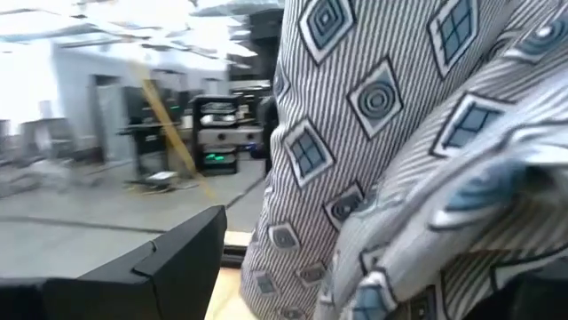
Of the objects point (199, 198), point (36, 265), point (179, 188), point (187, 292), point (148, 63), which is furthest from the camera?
point (148, 63)

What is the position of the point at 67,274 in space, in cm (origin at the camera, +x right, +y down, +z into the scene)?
(-166.6, 84.9, 216.9)

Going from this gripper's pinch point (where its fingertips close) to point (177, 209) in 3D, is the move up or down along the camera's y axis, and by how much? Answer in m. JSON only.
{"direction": "down", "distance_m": 0.542}

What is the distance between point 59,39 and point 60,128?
4.548 ft

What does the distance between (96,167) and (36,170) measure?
792mm

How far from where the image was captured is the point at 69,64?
458.4 centimetres

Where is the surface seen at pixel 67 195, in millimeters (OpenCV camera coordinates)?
(-3159, 468, 4116)

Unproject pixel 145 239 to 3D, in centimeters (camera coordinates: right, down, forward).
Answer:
(-133.9, 72.8, 271.1)

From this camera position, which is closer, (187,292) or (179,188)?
(187,292)

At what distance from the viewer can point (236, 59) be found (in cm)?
503.7

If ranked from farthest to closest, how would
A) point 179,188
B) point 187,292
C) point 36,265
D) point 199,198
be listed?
point 179,188
point 199,198
point 36,265
point 187,292

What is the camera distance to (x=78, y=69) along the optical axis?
4.650 meters

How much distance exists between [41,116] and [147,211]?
9.033ft

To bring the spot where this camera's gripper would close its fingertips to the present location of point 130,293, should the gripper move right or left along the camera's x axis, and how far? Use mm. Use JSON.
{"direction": "left", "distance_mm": 38}

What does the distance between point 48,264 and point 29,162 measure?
309.9 cm

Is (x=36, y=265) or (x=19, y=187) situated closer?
(x=36, y=265)

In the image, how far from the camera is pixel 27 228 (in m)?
3.032

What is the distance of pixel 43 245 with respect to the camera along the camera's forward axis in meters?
2.640

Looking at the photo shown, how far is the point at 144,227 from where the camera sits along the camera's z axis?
299.3 cm

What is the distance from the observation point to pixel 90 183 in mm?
4658

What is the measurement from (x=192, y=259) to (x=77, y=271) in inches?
109.58

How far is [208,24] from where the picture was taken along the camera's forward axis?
15.910 feet

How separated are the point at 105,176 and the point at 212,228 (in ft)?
19.164

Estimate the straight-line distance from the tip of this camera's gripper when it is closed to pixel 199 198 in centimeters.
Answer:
393.9

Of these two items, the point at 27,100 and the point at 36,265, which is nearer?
the point at 36,265

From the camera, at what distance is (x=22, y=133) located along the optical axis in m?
4.348

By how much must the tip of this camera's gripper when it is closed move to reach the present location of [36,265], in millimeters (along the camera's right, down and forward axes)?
(-2036, 813, 2202)
